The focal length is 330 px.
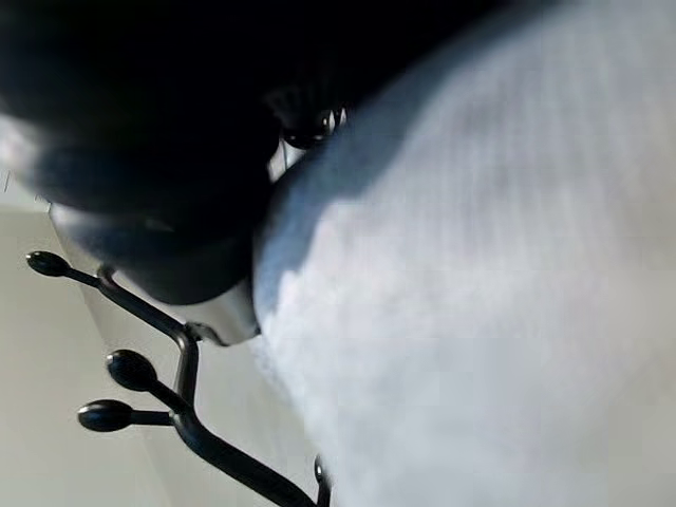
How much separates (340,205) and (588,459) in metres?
0.058

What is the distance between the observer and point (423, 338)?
0.060 meters

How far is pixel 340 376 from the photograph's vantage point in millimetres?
68

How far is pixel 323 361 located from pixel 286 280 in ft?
0.063

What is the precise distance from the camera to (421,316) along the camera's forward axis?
0.061 metres

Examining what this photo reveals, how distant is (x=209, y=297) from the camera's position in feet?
0.263

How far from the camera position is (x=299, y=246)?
7.3 cm

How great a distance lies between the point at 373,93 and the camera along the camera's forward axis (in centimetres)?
6.6

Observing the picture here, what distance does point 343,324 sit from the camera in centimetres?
6.7

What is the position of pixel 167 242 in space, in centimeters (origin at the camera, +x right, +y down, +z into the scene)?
(-3.0, -0.5, 6.4)

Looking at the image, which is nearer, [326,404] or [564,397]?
[564,397]

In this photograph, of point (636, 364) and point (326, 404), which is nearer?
point (636, 364)

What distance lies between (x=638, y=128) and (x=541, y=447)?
51 mm

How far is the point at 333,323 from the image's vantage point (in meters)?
0.068

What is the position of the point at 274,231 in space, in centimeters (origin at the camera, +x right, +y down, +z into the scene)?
(-1.1, -0.9, 7.6)

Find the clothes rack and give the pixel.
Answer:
(138,370)

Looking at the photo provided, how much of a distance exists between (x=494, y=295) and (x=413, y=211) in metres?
0.020
